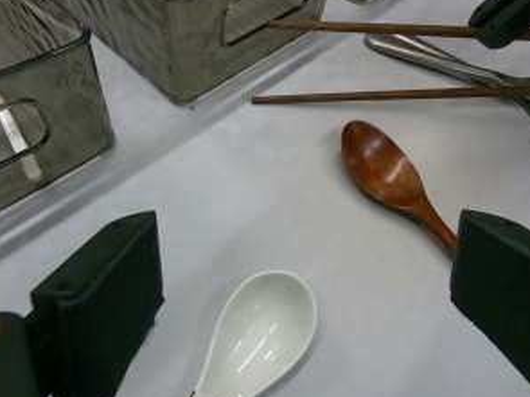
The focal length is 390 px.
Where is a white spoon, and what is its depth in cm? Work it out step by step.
Position in the image: (266, 320)
Endpoints: (213, 338), (290, 368)
Span in the image = √((290 − 213)² + (368 − 338)²) = 83 px
Real span ≈ 3.7 cm
Depth = focal length × real span / span in the image = 390 × 3.7 / 83 = 17.4 cm
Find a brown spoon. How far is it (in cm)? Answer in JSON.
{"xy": [383, 171], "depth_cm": 23.3}
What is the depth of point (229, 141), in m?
0.249
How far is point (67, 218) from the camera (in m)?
0.207
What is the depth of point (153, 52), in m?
0.233
